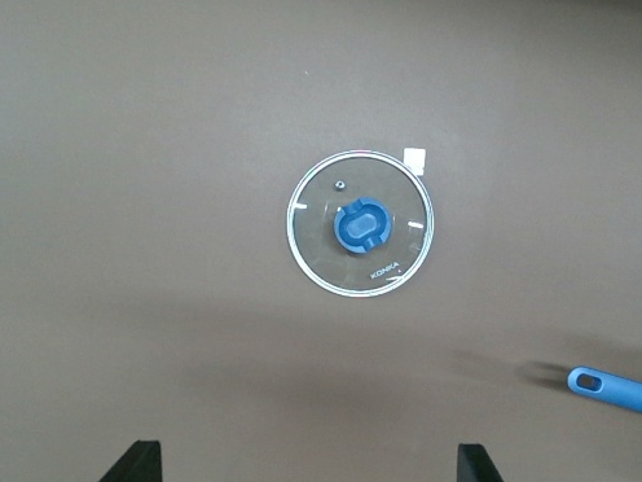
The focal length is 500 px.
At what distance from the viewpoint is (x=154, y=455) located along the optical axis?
144 mm

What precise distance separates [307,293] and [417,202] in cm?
16.8

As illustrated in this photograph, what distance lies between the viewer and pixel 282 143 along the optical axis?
0.586 metres

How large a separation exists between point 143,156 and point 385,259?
0.304m

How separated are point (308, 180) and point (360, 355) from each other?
0.217 meters

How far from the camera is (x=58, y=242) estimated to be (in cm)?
59.4

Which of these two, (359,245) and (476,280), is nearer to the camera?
(359,245)

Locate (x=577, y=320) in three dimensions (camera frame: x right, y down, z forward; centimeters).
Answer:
(31.6, 9.8, 59.7)

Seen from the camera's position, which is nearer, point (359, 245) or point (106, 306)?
point (359, 245)

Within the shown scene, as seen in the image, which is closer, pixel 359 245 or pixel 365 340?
pixel 359 245

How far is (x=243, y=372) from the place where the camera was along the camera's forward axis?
60.2 centimetres

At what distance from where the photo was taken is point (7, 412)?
60.6cm

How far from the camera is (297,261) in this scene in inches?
23.33

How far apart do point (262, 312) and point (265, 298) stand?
0.018 metres

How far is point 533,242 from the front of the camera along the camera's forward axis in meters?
0.592

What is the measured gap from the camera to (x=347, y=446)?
1.990ft

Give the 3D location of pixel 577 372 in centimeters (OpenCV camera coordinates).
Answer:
(26.7, 13.6, 50.1)

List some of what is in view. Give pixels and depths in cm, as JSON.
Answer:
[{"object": "lid", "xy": [361, 224], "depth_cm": 53.9}]
